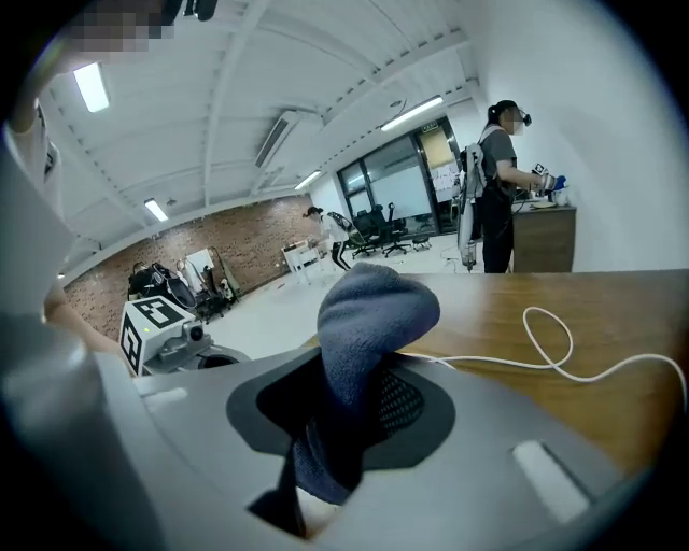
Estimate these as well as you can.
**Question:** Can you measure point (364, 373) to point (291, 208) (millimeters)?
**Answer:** It comes to 5864 mm.

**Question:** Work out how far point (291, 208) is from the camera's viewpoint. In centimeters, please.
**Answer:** Roughly 519.4 cm from the viewpoint.

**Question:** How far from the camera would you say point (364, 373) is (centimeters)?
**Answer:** Depth: 7.7 cm.

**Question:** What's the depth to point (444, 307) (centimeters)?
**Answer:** That's 29.7 cm.

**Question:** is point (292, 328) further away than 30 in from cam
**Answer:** yes

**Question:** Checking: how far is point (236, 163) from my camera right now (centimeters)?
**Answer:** It's 260.4 cm away.

